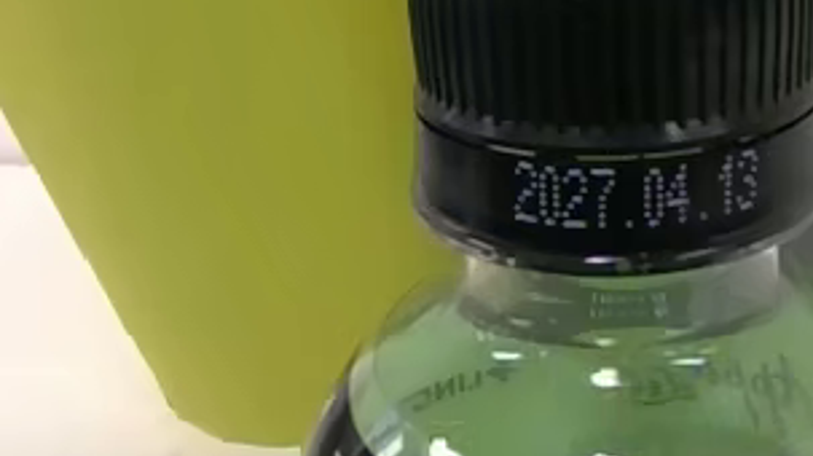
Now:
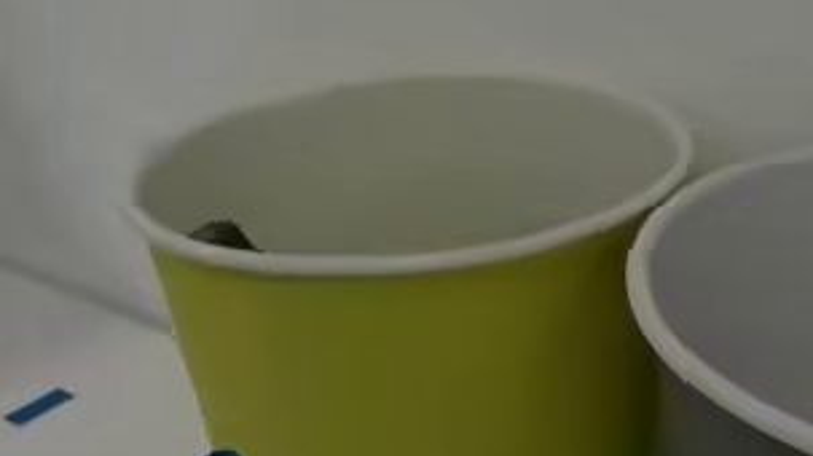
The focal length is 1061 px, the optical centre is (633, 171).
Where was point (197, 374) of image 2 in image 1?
out of view
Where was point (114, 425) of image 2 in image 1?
out of view
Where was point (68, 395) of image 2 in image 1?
out of view
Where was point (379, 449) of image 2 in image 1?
[193, 3]
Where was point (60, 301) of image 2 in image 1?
out of view
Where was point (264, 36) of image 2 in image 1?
out of view
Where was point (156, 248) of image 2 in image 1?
out of view
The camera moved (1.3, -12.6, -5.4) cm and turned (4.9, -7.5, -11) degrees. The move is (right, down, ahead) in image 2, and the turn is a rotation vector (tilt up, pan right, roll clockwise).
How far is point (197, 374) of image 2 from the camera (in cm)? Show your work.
In image 1: out of view, so can't triangulate
Estimated depth ≈ 35.7 cm
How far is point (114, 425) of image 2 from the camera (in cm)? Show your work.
In image 1: out of view, so can't triangulate
Estimated depth ≈ 62.2 cm
